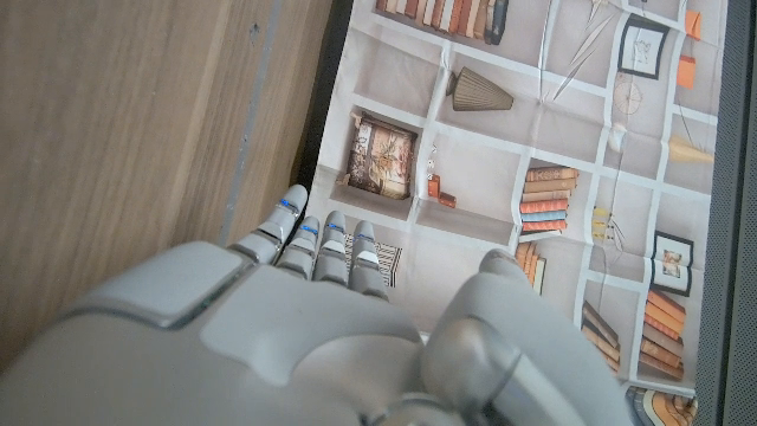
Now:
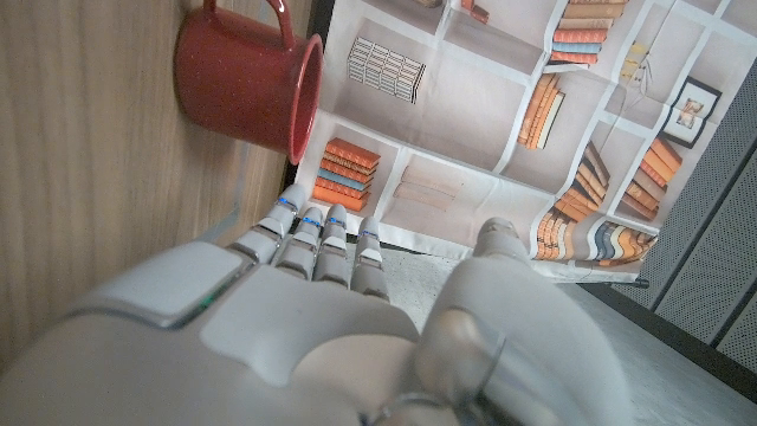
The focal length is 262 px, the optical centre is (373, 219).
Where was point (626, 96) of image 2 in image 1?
[605, 254]
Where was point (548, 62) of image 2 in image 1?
[521, 232]
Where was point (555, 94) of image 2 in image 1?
[536, 260]
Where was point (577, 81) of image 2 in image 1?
[554, 245]
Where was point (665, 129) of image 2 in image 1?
[655, 281]
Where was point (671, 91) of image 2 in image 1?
[646, 245]
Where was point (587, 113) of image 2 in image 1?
[573, 274]
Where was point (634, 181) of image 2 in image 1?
[645, 338]
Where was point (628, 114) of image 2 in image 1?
[613, 270]
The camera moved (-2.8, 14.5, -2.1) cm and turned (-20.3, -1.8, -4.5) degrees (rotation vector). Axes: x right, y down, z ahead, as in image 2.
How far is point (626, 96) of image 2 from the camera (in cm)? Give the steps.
Same point in image 1: (605, 254)
Lens distortion: small, but non-square pixels can throw off triangulation
Depth ≈ 52.3 cm
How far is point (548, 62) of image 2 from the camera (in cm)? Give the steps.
Same point in image 1: (521, 232)
Lens distortion: small, but non-square pixels can throw off triangulation
Depth ≈ 49.1 cm
